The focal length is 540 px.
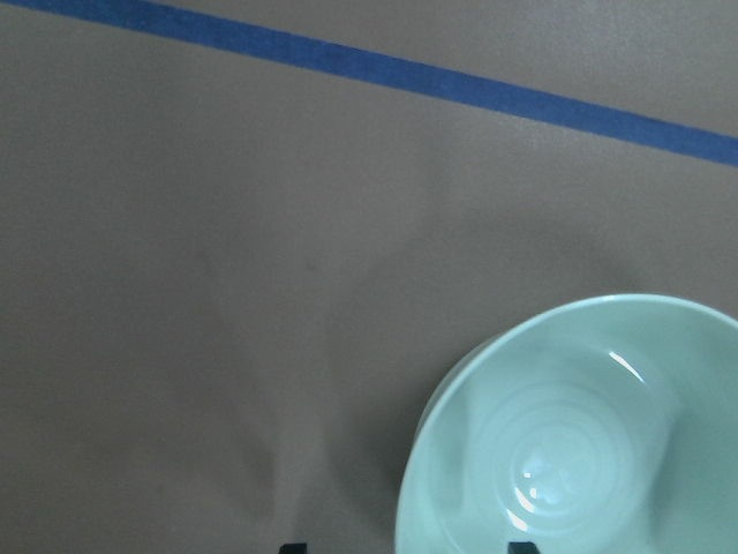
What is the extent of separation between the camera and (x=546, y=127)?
0.579ft

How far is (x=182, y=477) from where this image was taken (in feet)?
0.551

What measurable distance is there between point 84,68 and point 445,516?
0.180m

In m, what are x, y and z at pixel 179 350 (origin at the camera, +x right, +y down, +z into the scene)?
(-0.059, 0.022, 0.167)

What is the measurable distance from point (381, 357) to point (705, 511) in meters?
0.118

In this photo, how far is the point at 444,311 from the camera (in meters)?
0.174

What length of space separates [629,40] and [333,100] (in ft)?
0.331

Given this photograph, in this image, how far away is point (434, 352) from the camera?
0.571 feet

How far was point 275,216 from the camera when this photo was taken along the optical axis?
0.555 feet

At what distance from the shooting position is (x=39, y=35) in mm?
163

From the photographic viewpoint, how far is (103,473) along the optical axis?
0.166 metres

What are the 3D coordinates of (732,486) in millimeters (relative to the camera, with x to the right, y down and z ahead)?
(117, 66, 172)

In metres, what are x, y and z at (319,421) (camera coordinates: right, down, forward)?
(-0.016, 0.045, 0.171)

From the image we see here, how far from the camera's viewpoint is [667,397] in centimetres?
17.7

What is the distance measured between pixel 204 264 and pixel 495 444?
0.109 m

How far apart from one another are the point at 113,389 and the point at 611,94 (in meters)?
0.187

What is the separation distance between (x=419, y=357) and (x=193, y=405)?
73 millimetres

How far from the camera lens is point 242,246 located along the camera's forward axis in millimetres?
169
